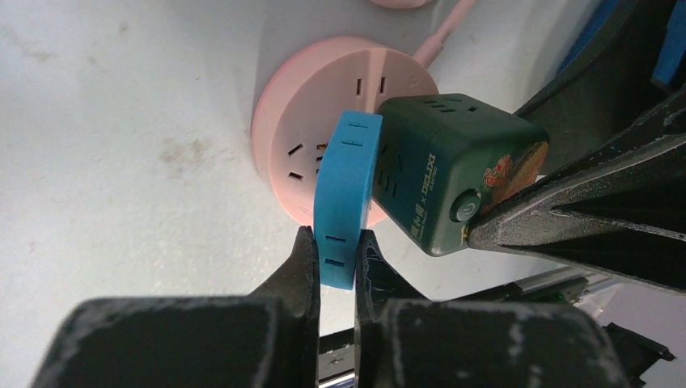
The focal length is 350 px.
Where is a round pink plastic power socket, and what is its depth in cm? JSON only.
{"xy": [346, 73], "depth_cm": 13.8}
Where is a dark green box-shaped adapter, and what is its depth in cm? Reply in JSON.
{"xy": [463, 151], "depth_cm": 11.8}
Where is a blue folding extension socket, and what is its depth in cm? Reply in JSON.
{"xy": [349, 162], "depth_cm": 10.9}
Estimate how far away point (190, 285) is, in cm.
19.1
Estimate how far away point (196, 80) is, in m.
0.14
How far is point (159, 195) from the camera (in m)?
0.16
